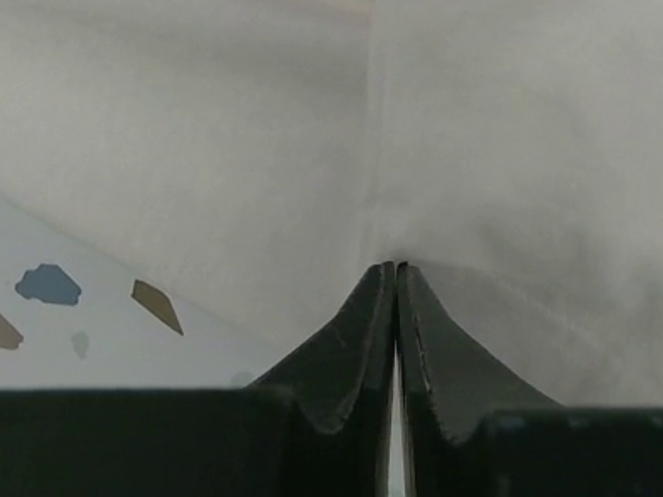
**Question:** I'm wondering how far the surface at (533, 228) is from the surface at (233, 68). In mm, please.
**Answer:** 74mm

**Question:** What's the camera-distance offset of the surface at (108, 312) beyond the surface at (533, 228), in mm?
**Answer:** 46mm

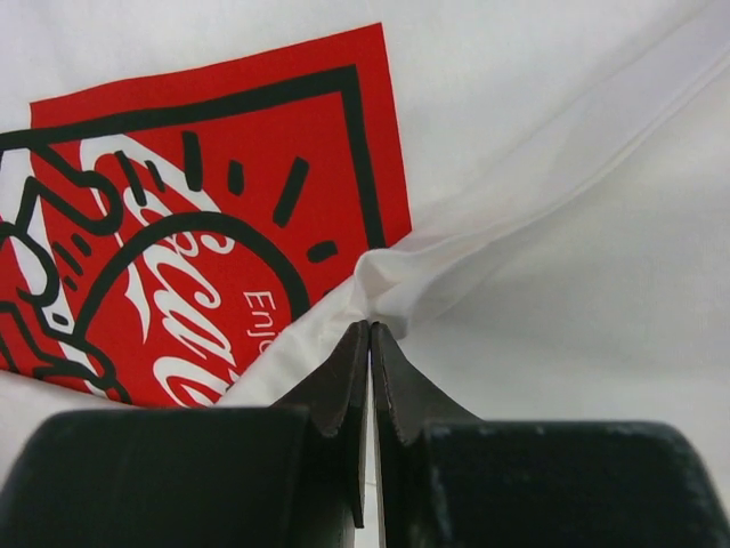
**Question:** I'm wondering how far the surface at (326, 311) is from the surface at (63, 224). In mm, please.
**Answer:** 130mm

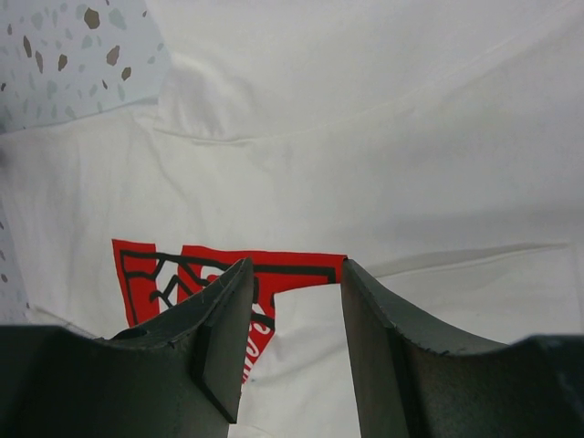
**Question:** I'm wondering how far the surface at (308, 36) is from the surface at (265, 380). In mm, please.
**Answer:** 254mm

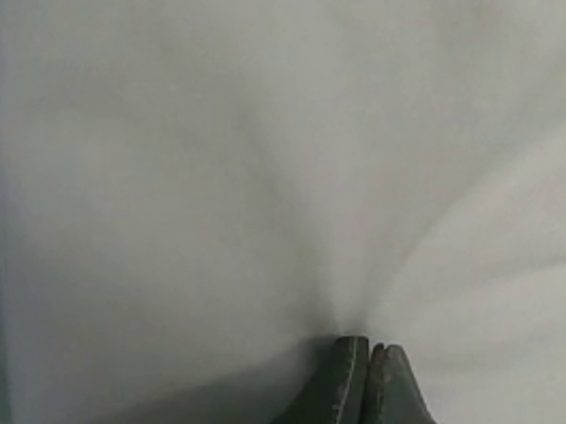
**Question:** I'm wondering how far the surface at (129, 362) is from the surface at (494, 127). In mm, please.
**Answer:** 75mm

